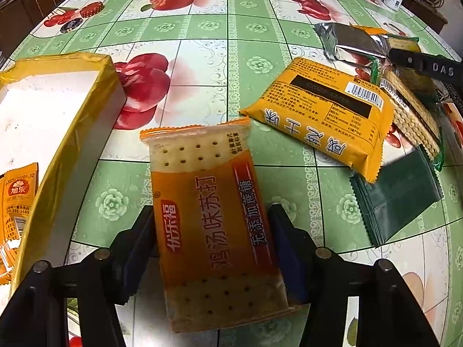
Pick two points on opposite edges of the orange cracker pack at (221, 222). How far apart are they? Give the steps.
Real size ≈ 5.3 cm
Edge pixels: (156, 233), (266, 216)
Apparent size = √((266 − 156)² + (233 − 216)²) = 111 px
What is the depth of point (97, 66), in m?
0.135
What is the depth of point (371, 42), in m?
0.174
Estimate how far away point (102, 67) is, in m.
0.126
